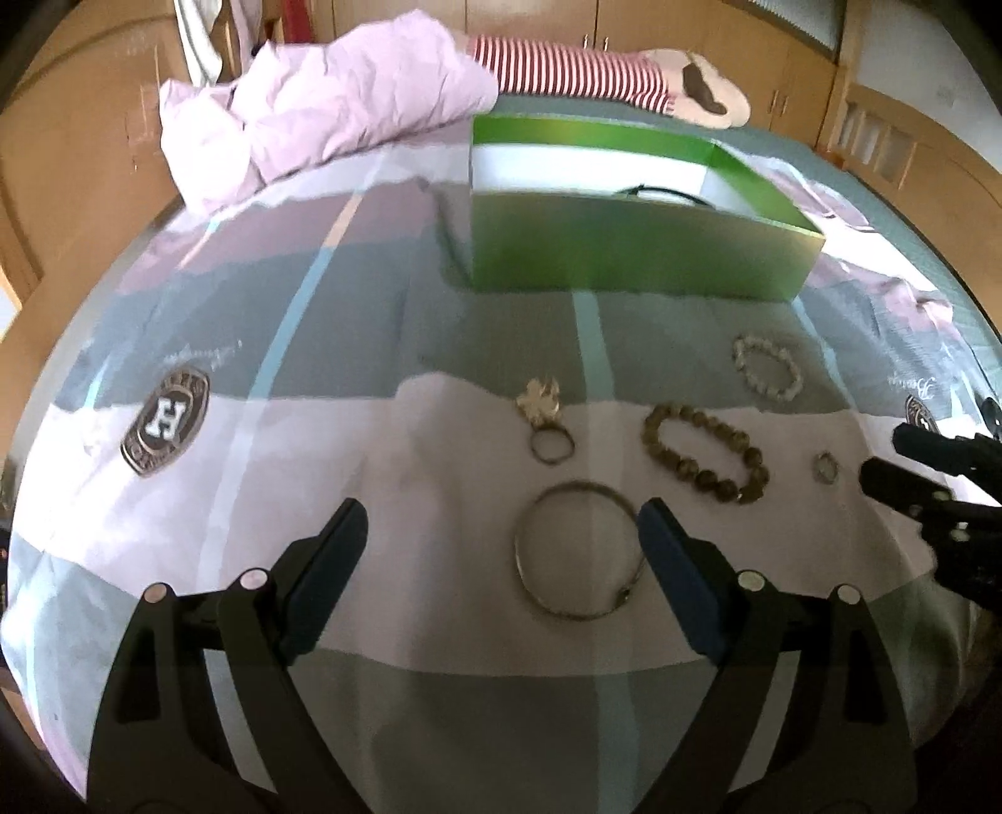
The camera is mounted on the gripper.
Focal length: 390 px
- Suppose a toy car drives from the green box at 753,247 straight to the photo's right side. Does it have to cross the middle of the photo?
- no
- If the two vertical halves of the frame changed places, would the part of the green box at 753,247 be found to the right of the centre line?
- no
